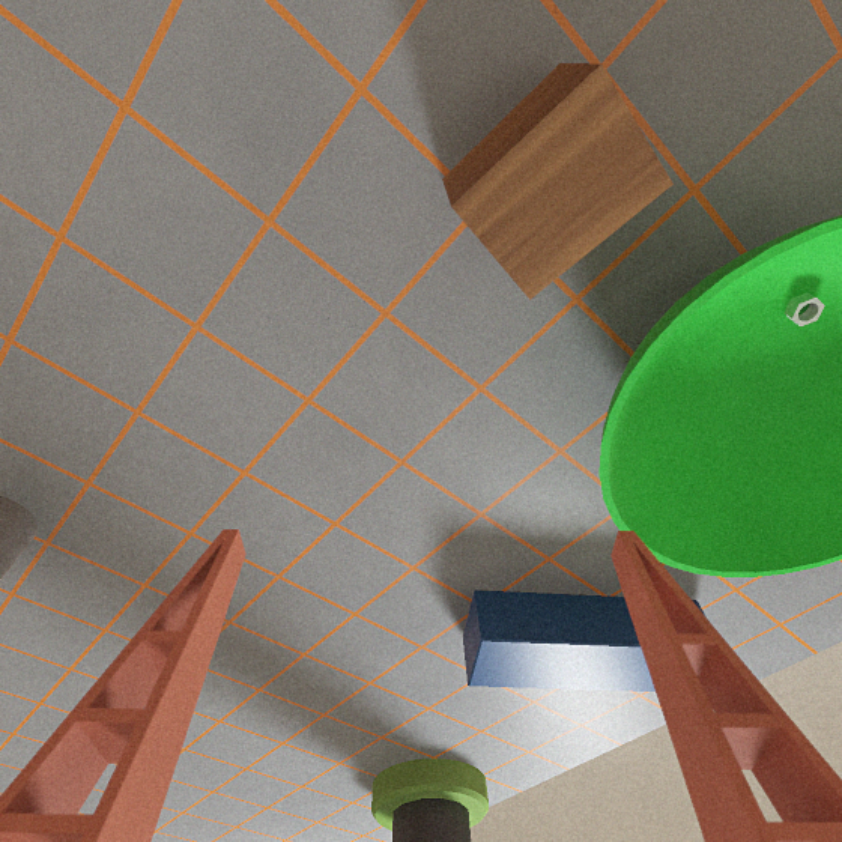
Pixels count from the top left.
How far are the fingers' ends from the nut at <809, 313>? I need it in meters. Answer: Looks like 0.169m.
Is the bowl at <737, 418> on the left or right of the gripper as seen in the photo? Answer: The answer is right.
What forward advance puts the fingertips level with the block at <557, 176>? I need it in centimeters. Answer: Estimated 5.9cm.
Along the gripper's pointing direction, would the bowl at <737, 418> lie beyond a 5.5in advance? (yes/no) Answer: no
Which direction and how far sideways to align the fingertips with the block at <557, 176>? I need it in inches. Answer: About 1.3in to the right, I think.
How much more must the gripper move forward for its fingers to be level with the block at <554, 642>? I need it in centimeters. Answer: Around 6.9cm to go.
